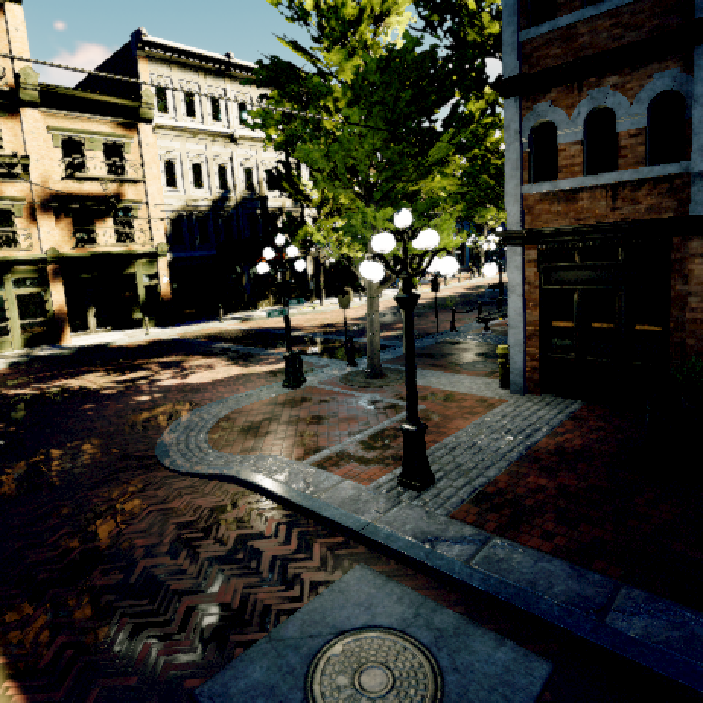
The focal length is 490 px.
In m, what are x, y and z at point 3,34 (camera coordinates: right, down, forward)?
(-14.10, -12.87, 18.36)

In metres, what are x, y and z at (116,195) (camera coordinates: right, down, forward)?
(-11.23, -7.48, 22.34)

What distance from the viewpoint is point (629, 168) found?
27.3 feet

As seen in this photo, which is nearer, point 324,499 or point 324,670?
point 324,670

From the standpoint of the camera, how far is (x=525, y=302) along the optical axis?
394 inches

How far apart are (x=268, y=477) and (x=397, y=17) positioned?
11.0 metres

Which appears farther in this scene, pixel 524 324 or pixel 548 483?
pixel 524 324

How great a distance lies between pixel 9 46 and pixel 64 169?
16.6ft

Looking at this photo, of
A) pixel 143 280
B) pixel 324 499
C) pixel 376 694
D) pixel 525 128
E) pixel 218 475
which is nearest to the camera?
pixel 376 694

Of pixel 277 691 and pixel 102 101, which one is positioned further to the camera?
pixel 102 101

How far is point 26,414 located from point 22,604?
26.5 feet

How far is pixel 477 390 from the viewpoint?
10.9 meters

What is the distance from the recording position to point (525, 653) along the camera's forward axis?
4229 millimetres

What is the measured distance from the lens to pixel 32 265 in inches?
784

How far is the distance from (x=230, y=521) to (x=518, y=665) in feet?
12.3

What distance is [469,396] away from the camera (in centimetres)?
1054

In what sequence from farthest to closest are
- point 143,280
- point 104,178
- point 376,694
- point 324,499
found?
point 143,280 > point 104,178 > point 324,499 > point 376,694

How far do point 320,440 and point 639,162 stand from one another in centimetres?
720

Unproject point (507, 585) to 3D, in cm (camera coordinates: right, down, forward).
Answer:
(146, 219, 482)

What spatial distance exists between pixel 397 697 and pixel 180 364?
13.8 meters

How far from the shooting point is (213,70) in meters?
25.7

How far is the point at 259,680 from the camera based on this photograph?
4082 mm

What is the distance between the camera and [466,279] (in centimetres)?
4183
